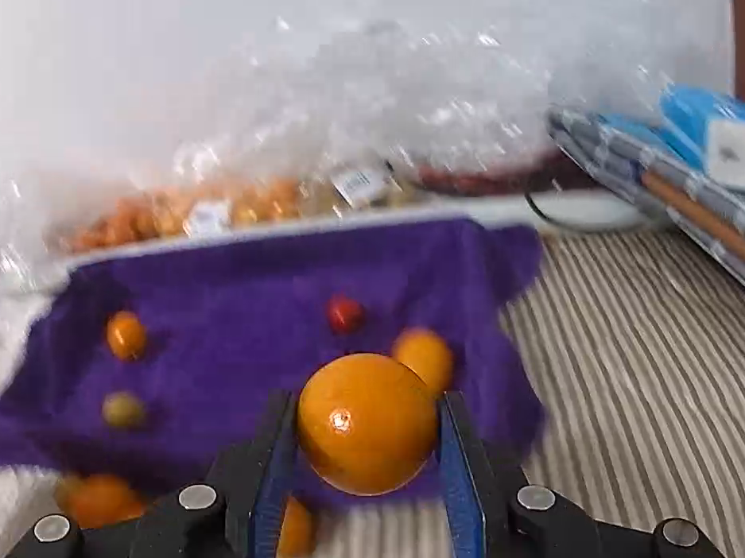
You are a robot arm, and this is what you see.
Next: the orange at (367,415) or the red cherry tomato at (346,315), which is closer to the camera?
orange

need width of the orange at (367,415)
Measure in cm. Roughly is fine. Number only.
3

